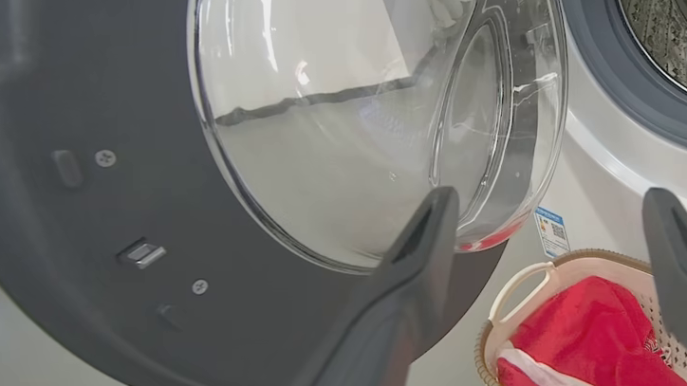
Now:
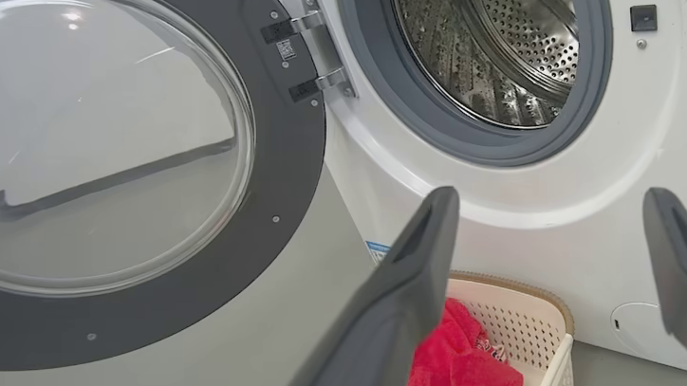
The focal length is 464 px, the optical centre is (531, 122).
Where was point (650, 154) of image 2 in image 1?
out of view
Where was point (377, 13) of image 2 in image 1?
out of view
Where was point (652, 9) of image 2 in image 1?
out of view
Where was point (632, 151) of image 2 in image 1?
out of view
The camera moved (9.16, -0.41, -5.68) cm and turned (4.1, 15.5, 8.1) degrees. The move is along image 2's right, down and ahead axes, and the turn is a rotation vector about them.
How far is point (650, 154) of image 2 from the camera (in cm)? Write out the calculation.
In image 1: out of view, so can't triangulate
Depth ≈ 42.1 cm
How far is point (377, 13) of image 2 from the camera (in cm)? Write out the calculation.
In image 1: out of view, so can't triangulate
Depth ≈ 54.7 cm
